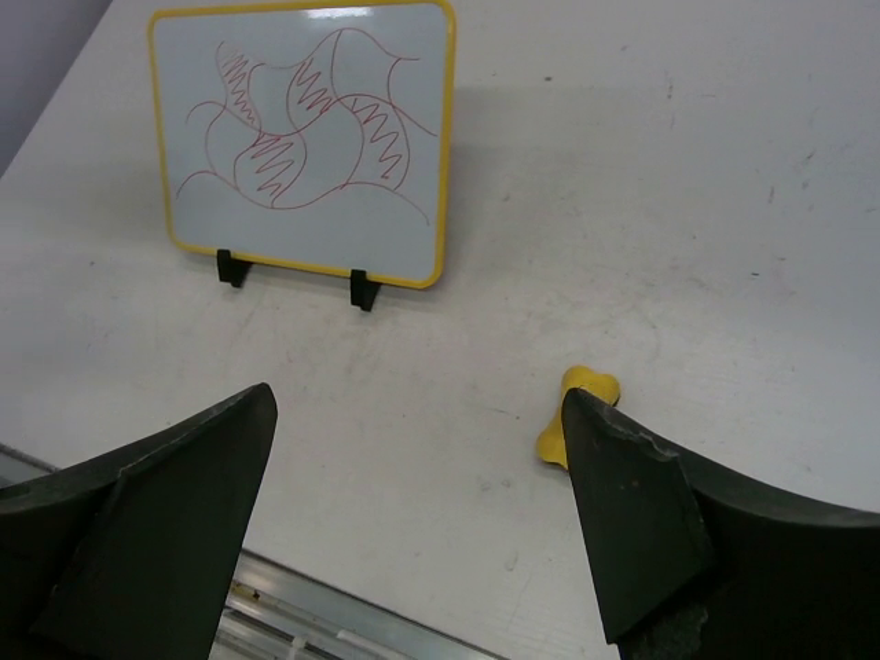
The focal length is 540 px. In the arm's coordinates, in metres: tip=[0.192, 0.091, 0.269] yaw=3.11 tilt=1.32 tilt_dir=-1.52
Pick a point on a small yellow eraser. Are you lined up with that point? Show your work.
Small yellow eraser: pixel (609, 385)
Going straight down, the gripper lands at: (538, 508)
Offset right in the picture ≈ 0.057 m
Offset up in the picture ≈ 0.078 m
Picture right, in the arm's axes = (cos(yaw), sin(yaw)) = (cos(3.11), sin(3.11)) = (-1.000, 0.032)
Picture up, in the arm's axes = (-sin(yaw), cos(yaw)) = (-0.032, -1.000)
Move = offset right × picture right + offset up × picture up = 0.057 × (-1.000, 0.032) + 0.078 × (-0.032, -1.000) = (-0.059, -0.076) m
Goal = tip + move = (0.192, 0.091) + (-0.059, -0.076) = (0.133, 0.015) m
Length of the move = √((-0.059)² + (-0.076)²) = 0.096 m
Lined up (within 0.02 m)? 0.096 ≥ 0.02, so no
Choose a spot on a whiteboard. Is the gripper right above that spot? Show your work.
Whiteboard: pixel (304, 123)
Going straight down, the gripper lands at: (538, 508)
Offset right in the picture ≈ -0.156 m
Offset up in the picture ≈ 0.293 m
Picture right, in the arm's axes = (cos(yaw), sin(yaw)) = (cos(3.11), sin(3.11)) = (-1.000, 0.032)
Picture up, in the arm's axes = (-sin(yaw), cos(yaw)) = (-0.032, -1.000)
Move = offset right × picture right + offset up × picture up = -0.156 × (-1.000, 0.032) + 0.293 × (-0.032, -1.000) = (0.147, -0.298) m
Goal = tip + move = (0.192, 0.091) + (0.147, -0.298) = (0.339, -0.207) m
Length of the move = √(0.147² + (-0.298)²) = 0.332 m
Lined up (within 0.02 m)? 0.332 ≥ 0.02, so no
